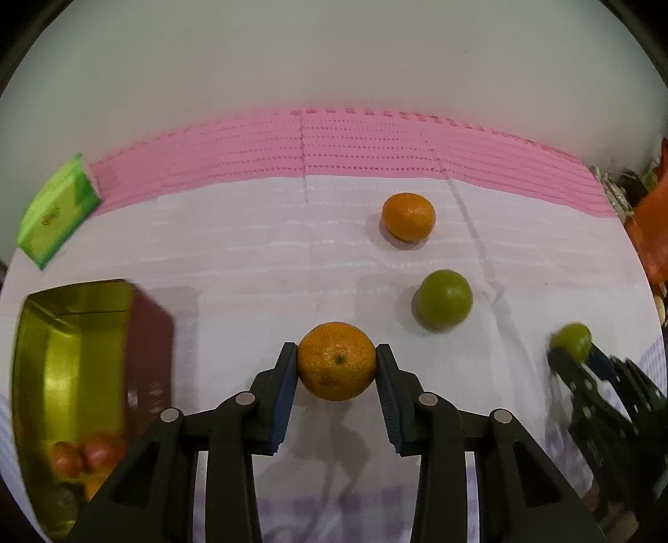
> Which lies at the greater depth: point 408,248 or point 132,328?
point 408,248
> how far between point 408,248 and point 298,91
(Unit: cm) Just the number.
25.3
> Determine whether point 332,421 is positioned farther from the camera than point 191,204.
no
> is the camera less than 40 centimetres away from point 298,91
yes
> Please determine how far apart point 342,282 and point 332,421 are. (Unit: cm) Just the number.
8.9
